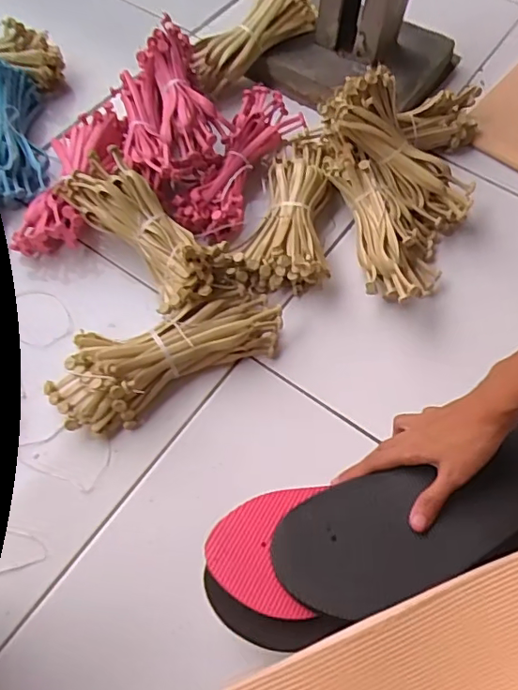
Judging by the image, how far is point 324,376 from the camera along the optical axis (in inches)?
24.46

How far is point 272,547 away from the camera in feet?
1.349

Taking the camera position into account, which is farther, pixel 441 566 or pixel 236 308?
pixel 236 308

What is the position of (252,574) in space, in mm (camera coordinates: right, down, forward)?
(-5, 179, 417)

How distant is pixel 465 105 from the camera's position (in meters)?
0.699

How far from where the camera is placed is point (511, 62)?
794mm

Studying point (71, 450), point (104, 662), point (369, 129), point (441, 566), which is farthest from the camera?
point (369, 129)

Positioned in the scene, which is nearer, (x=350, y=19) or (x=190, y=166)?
(x=190, y=166)

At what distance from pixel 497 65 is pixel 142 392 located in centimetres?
70.4

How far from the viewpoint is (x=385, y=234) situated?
23.18 inches

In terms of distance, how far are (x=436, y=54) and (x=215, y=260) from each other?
50.8 centimetres

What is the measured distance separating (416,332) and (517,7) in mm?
659

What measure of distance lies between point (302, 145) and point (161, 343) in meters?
0.315

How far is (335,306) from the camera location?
0.607 metres

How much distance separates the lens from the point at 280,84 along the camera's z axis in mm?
746

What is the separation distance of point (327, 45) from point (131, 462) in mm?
630

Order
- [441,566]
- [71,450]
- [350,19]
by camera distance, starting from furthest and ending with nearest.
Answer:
[350,19] > [71,450] > [441,566]

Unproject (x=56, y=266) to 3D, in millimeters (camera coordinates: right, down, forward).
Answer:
(-248, -96, 656)

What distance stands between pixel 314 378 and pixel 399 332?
110 millimetres

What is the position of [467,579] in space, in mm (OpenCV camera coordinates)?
(140, 157, 357)

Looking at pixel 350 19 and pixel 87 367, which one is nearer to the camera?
pixel 87 367

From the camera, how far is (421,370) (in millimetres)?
626

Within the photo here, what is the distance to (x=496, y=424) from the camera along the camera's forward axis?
383mm
